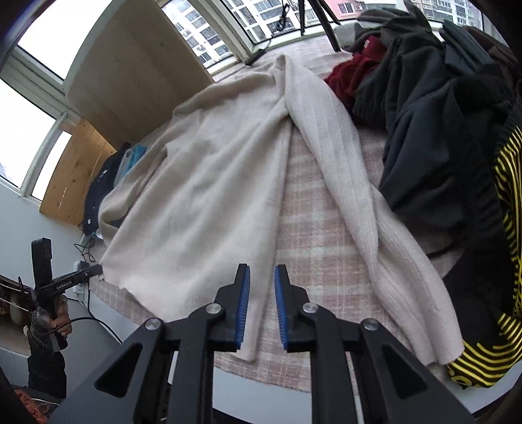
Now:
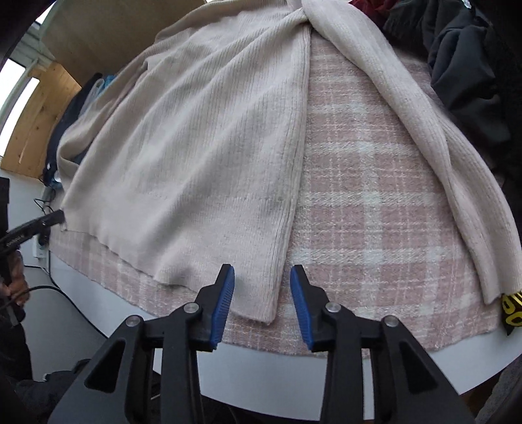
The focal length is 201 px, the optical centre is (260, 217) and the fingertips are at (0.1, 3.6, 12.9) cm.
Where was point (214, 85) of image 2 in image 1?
[217, 193]
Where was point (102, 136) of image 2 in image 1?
[134, 214]
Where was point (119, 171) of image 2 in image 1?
[150, 247]
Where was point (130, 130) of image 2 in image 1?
[159, 216]
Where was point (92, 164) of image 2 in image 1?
[126, 236]
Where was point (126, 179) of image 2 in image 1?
[157, 255]
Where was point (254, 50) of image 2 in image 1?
[246, 158]
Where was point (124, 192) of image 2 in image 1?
[155, 265]
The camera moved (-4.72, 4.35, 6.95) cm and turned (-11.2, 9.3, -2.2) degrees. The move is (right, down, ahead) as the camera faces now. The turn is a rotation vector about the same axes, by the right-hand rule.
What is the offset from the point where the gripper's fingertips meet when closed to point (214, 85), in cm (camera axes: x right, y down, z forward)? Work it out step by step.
Same point in image 1: (217, 193)
Lens distortion: too large to triangulate
Estimated depth ≈ 15.3 cm
Right of the camera ≈ -4.2 cm
Down from the camera ≈ -12.1 cm
Offset = (right, down, depth) - fingertips = (-4.2, -12.1, 15.3) - (0.1, 3.6, 12.9) = (-4.3, -15.7, 2.4) cm
Would the fingertips close on that exact spot? no
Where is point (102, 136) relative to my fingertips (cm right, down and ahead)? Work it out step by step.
Same point in image 1: (134, 214)
Lens distortion: too large to triangulate
Estimated depth ≈ 19.1 cm
Right of the camera ≈ -21.3 cm
Down from the camera ≈ -10.9 cm
Offset = (right, down, depth) - fingertips = (-21.3, -10.9, 19.1) - (0.1, 3.6, 12.9) = (-21.4, -14.5, 6.2) cm
Would the fingertips close on that exact spot? no
